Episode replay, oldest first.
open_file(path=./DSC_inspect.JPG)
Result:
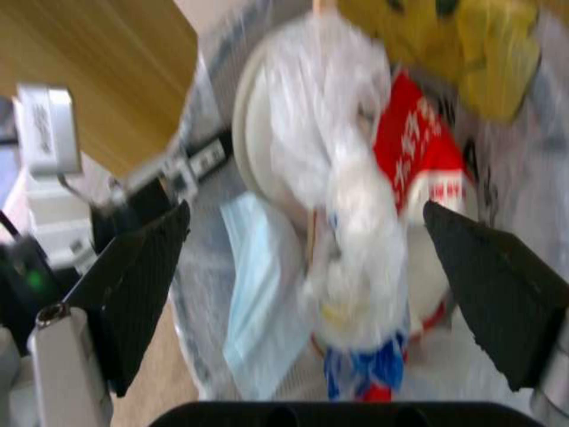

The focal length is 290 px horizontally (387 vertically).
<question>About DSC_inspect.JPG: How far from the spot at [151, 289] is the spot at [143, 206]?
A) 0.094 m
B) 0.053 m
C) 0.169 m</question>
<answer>A</answer>
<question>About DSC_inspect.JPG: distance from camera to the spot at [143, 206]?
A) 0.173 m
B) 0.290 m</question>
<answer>A</answer>
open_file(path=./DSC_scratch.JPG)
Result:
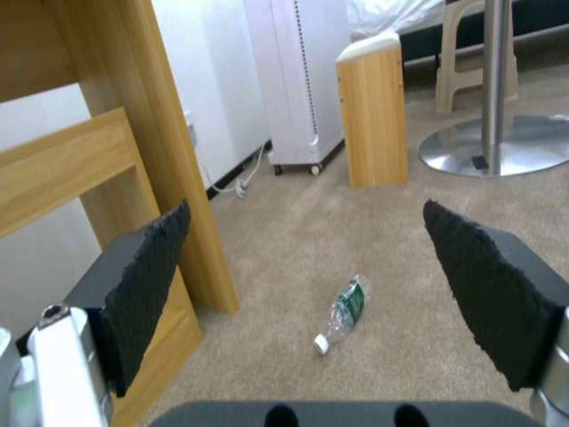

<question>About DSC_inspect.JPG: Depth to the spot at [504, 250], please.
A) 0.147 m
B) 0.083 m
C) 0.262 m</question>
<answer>B</answer>
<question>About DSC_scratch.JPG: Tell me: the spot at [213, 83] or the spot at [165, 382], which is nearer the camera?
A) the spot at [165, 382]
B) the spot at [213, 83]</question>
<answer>A</answer>
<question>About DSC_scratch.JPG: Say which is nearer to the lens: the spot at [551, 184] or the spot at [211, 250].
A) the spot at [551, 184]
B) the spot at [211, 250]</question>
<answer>B</answer>
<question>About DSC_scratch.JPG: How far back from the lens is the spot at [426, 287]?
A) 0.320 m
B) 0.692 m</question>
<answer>B</answer>
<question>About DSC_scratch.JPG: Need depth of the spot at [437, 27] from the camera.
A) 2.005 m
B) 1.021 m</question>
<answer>A</answer>
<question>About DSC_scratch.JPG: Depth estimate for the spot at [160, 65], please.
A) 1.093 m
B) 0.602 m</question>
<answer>B</answer>
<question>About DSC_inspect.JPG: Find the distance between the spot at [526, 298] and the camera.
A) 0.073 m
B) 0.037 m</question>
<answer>A</answer>
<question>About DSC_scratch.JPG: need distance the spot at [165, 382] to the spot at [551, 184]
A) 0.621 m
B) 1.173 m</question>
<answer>B</answer>
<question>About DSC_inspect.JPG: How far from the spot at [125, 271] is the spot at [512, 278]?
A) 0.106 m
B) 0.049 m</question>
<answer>A</answer>
